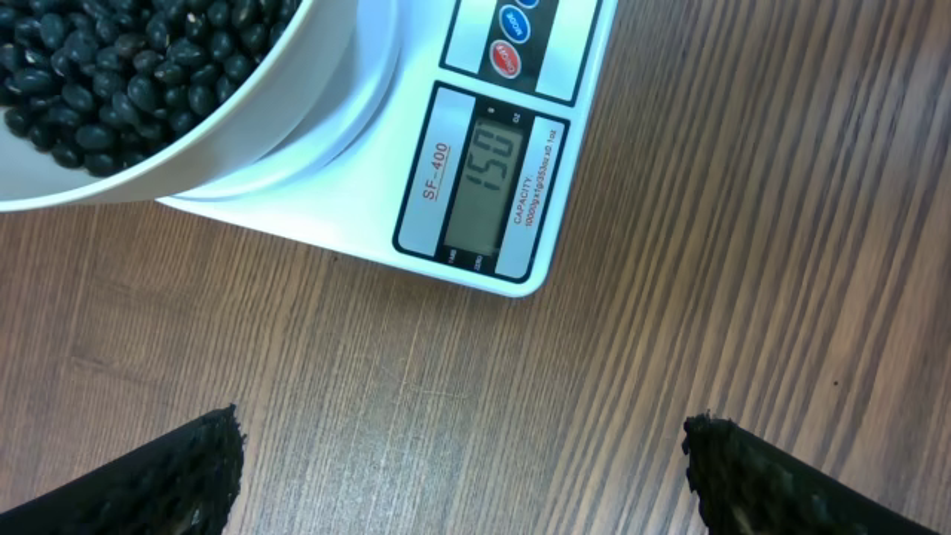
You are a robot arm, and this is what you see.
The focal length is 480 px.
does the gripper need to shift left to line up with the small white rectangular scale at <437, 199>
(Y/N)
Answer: Y
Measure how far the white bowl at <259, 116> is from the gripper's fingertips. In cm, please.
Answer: 8.9 cm
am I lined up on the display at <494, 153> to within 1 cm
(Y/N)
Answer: N
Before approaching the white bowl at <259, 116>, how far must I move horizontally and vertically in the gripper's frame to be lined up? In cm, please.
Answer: 5.2 cm to the left; 5.4 cm up
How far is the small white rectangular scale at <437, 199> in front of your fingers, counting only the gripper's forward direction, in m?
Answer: 0.109 m
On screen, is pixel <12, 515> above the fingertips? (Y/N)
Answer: N
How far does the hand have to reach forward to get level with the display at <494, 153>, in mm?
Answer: 118 mm
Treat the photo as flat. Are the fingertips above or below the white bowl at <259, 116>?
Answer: below
